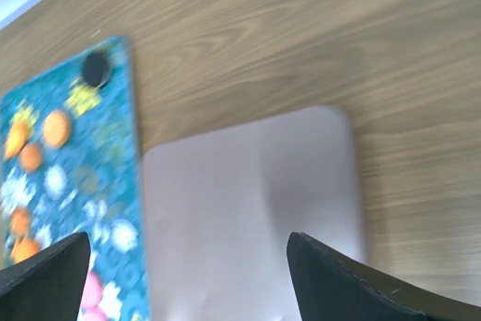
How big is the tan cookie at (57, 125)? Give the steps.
Physical size ~ 5.2 cm
Edge pixels: (57, 110), (57, 147)
Size in pixels = 147 - 110 = 37 px
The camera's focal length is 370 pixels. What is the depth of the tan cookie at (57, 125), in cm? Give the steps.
Distance from the camera = focal length * physical size / size in pixels = 370 * 5.2 / 37 = 52.0 cm
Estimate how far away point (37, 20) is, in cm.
56.0
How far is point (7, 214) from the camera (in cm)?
54.9
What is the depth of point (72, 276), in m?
0.122
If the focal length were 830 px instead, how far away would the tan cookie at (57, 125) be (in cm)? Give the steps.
Distance from the camera = focal length * physical size / size in pixels = 830 * 5.2 / 37 = 116.6 cm
